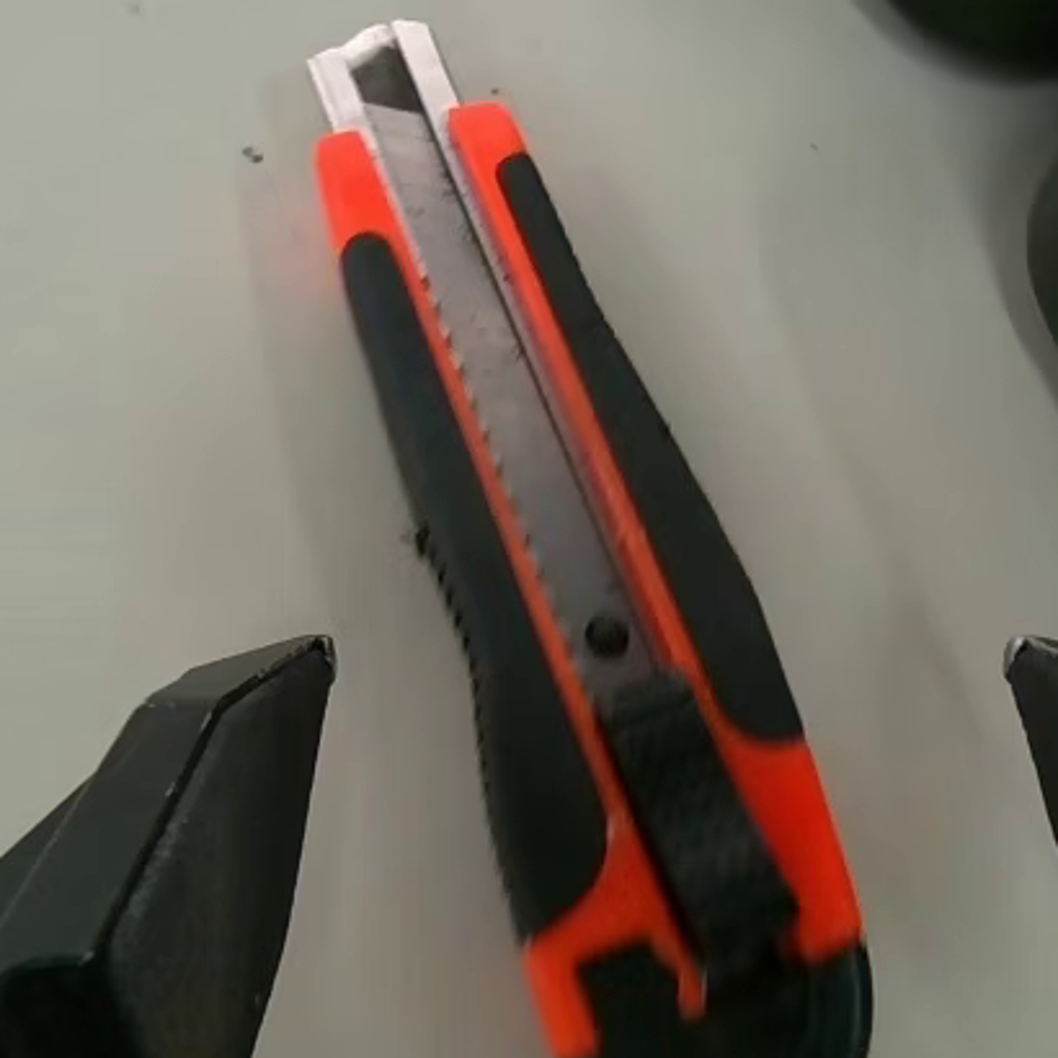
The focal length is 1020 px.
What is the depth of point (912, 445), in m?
0.14
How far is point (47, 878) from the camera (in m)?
0.06
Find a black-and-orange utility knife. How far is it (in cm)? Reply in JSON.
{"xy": [687, 919], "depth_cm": 10.9}
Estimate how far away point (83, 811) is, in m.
0.07
